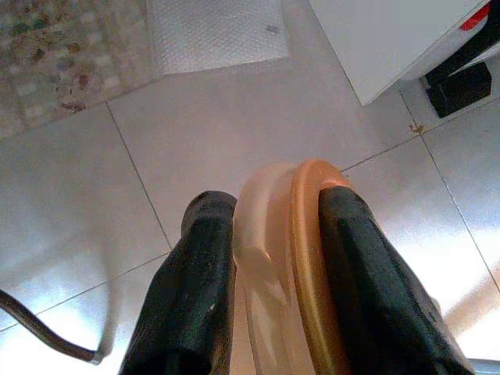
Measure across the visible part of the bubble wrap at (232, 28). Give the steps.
Physical span ≈ 29.0 cm
Edge pixels: (150, 38), (282, 23)
Span in pixels = √((282 - 150)² + (38 - 23)²) = 133 px
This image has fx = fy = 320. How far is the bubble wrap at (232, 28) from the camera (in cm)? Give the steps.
Distance from the camera = focal length · physical span / span in pixels = 320 · 29.0 / 133 = 69.8 cm
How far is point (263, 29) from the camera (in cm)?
69.4
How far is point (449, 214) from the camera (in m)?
0.709
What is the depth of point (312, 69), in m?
0.703
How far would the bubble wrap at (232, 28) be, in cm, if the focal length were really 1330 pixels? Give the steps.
Distance from the camera = focal length · physical span / span in pixels = 1330 · 29.0 / 133 = 290.0 cm
